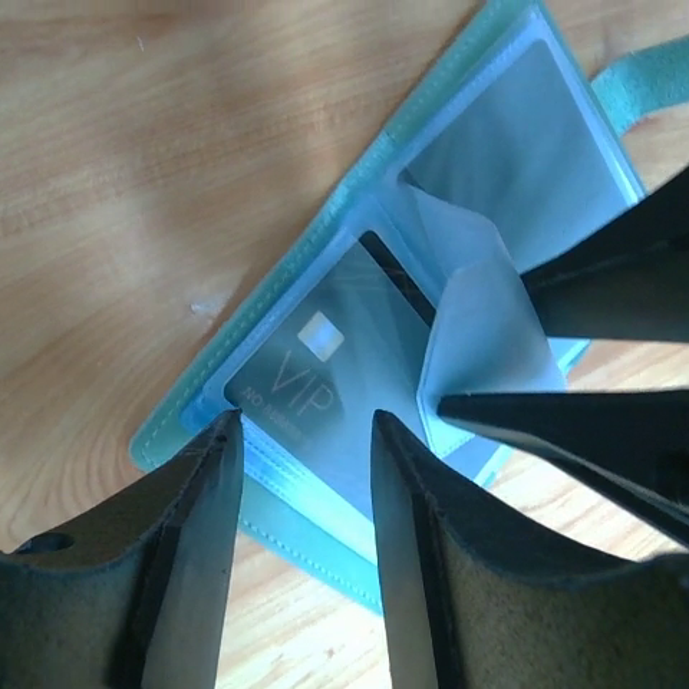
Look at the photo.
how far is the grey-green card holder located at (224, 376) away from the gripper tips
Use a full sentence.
The gap between the jaw tips and the grey-green card holder located at (224, 376) is about 2.2 centimeters.
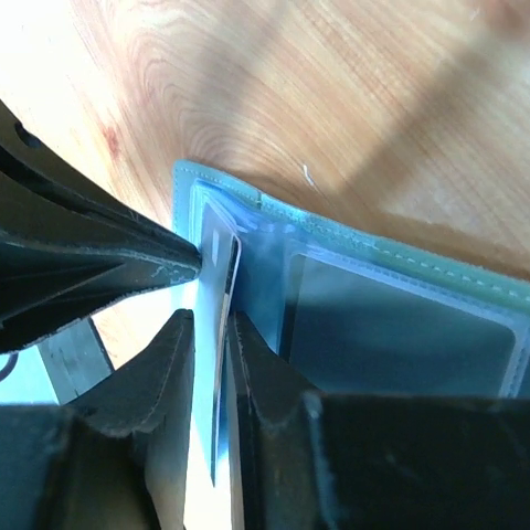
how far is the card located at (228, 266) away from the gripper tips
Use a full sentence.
The gap between the jaw tips and the card located at (228, 266) is about 2.3 centimeters.
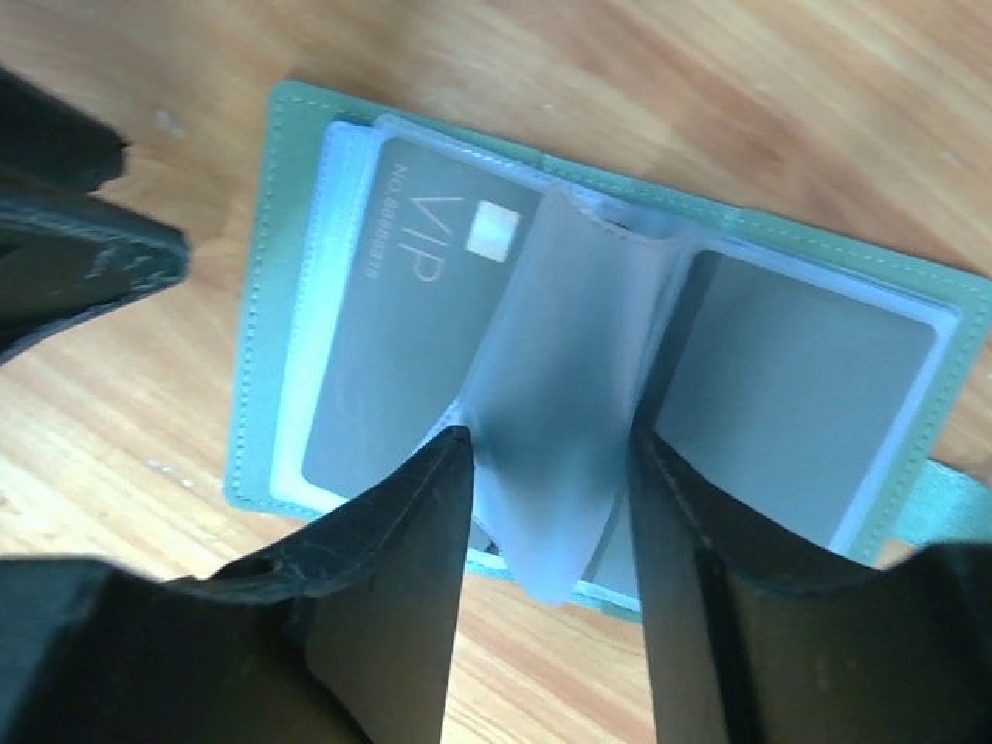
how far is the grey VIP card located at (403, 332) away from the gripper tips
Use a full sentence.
The gap between the jaw tips and the grey VIP card located at (403, 332) is about 3.7 centimeters.
